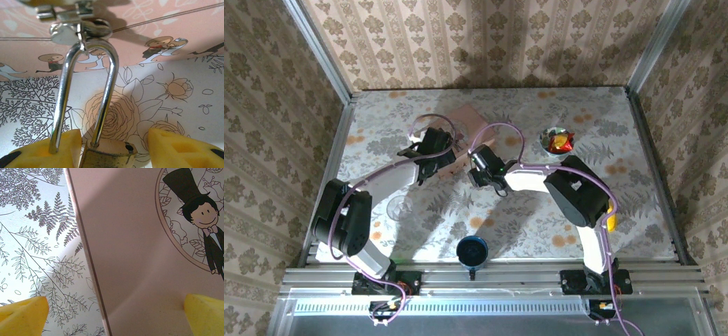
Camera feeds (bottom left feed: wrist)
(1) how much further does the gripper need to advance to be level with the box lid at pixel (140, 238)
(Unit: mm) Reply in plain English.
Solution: Close to 36 millimetres.
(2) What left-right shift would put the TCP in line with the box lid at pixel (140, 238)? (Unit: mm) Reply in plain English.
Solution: Should be 20 millimetres right.
